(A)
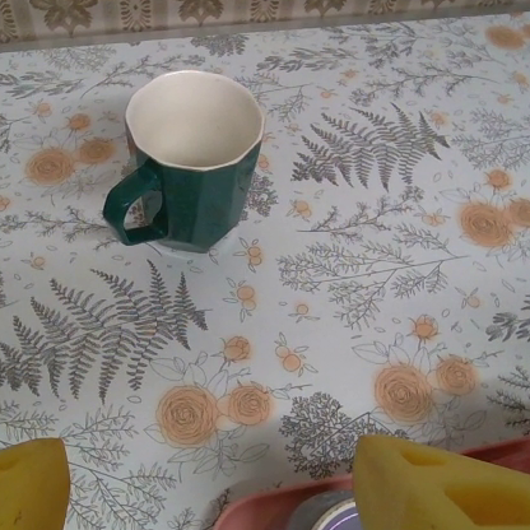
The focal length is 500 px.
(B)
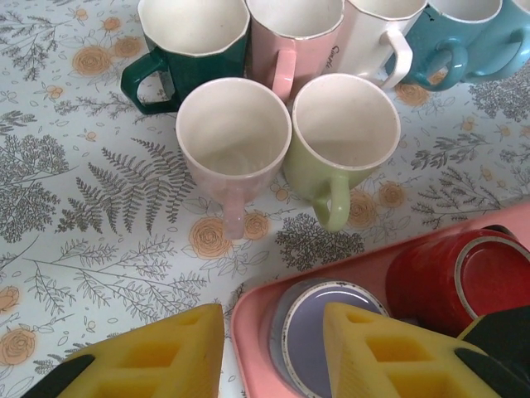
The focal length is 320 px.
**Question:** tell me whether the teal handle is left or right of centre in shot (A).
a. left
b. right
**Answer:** a.

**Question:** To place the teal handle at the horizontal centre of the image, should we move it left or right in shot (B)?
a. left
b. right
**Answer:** b.

